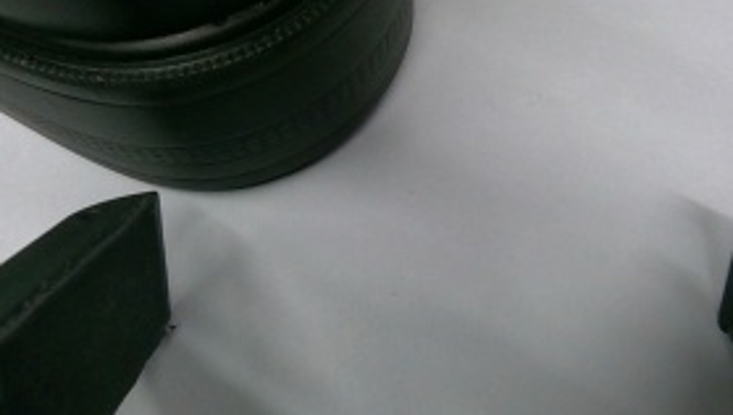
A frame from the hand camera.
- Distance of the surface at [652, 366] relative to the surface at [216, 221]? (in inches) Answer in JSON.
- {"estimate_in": 4.1}
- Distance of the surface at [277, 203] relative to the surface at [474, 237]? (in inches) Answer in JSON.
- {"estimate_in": 1.9}
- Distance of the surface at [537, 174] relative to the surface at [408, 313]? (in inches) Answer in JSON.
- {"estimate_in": 1.8}
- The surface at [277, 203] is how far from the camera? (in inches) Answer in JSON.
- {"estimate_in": 5.5}
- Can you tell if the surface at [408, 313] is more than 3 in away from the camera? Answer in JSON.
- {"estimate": true}
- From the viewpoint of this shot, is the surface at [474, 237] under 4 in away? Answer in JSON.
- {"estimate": false}
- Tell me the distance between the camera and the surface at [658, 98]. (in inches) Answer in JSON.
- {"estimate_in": 5.5}
